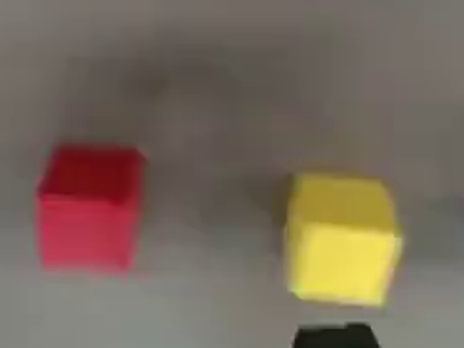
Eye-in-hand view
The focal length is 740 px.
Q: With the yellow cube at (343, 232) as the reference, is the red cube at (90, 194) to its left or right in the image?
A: left
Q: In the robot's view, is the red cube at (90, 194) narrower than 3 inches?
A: yep
